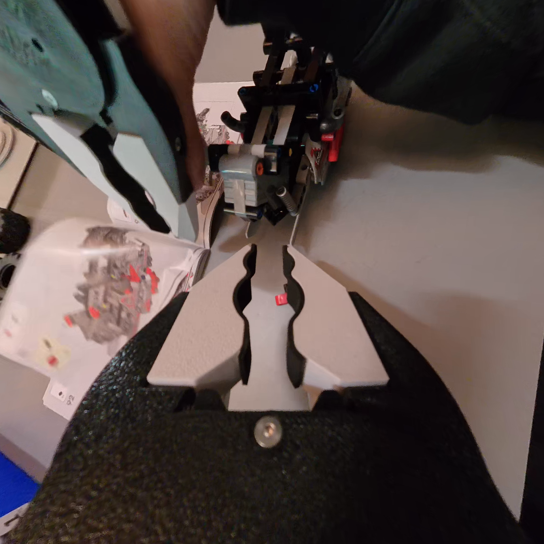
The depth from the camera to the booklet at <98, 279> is twenty-three centimetres.
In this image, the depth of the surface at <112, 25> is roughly seven centimetres.
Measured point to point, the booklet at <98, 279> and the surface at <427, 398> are twenty-seven centimetres apart.
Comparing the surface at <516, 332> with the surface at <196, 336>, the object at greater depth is the surface at <516, 332>.
